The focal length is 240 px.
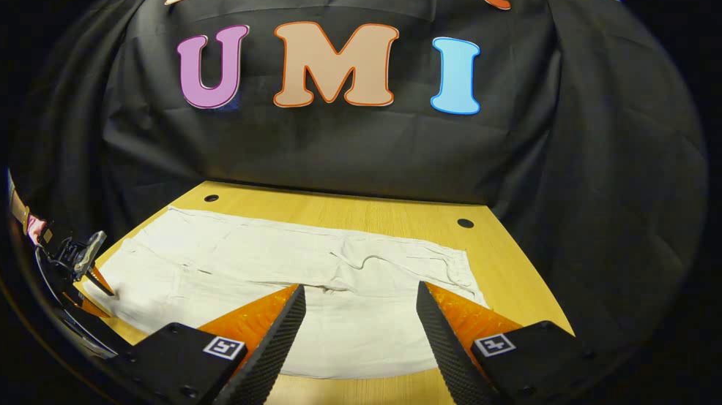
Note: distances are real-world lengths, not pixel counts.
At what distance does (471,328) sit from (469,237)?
58.1 centimetres

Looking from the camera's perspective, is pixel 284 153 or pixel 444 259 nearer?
pixel 444 259

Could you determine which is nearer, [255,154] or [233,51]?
[233,51]

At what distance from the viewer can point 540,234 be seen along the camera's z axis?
2.274ft

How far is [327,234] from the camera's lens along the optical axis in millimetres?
574

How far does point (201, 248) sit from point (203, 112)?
0.495 m

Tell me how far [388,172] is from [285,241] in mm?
394

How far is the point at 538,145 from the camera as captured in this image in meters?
0.608

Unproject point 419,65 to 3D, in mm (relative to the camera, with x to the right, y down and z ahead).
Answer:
(163, -422, 523)

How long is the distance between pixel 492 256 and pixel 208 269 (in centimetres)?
67.1

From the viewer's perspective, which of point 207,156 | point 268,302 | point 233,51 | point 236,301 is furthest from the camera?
point 207,156

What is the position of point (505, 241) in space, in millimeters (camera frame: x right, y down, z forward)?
(425, 138, 591)

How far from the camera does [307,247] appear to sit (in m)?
0.519

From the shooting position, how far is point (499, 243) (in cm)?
58.1

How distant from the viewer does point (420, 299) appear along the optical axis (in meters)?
0.147

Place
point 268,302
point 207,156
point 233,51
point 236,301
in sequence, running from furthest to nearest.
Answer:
1. point 207,156
2. point 233,51
3. point 236,301
4. point 268,302

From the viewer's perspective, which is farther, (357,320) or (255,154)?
(255,154)

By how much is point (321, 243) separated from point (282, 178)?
1.105ft

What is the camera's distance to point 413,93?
57.3 centimetres

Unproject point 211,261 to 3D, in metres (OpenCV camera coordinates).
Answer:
(-0.324, 0.151, 0.422)

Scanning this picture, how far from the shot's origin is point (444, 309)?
11.1 cm

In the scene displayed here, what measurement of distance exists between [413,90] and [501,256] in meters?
0.564

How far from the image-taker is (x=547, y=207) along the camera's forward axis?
0.654 m
